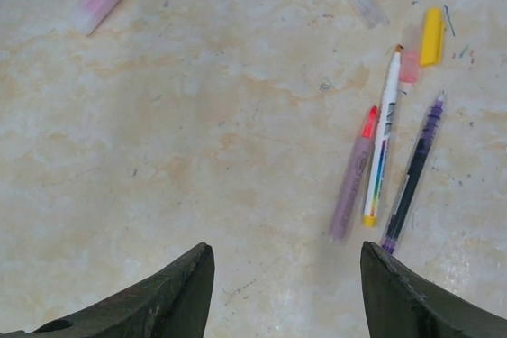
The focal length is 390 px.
Question: Turn the image a quarter turn counterclockwise. Which of the white pen at (391,86) or the purple pen at (365,143) would then be further right?
Answer: The purple pen.

Question: If you slide a sheet of paper up over the printed photo from its bottom edge, which of the purple pen at (365,143) or the white pen at (391,86) gets hidden first?
Answer: The purple pen.

Question: Relative to the white pen at (391,86), is the camera's pointing error a leftward one?
Answer: Yes.

Question: Which direction, left or right, would a camera pan that heads toward the white pen at (391,86)?
Answer: Right.

